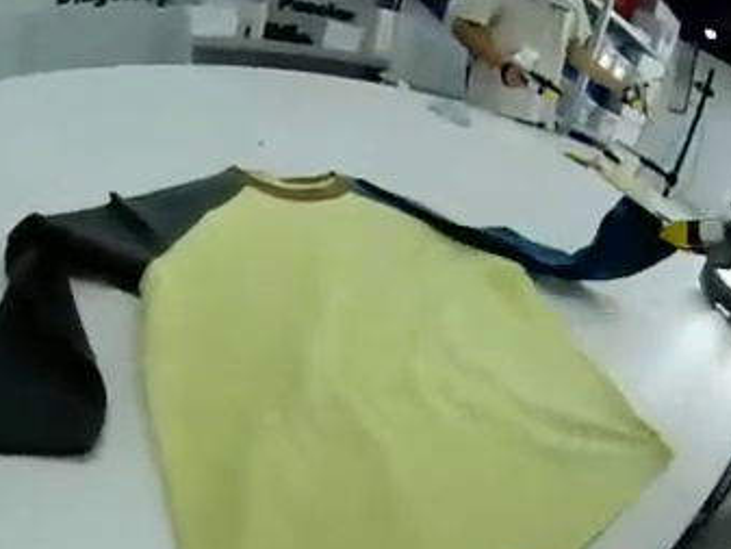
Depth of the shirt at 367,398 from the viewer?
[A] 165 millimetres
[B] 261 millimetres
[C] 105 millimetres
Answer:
B
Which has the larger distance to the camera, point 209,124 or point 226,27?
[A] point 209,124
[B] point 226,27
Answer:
B
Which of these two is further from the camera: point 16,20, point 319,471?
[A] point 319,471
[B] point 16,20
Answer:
B
